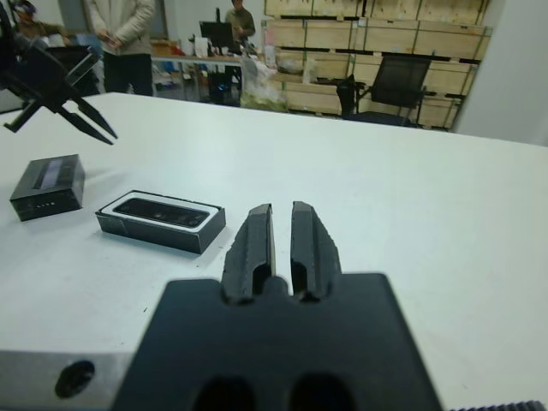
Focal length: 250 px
distance from camera to the spot at pixel (300, 92) (mm) = 2438
measured depth of the spot at pixel (181, 268) (mm) = 208
front-most of the spot at pixel (461, 174), the spot at pixel (56, 183) = spot at pixel (56, 183)
the spot at pixel (75, 229) depth from viewpoint (mm) = 240
the spot at pixel (441, 87) z distance from camera (mm) = 2161
sensor-to-spot at pixel (519, 51) distance (mm) = 1741
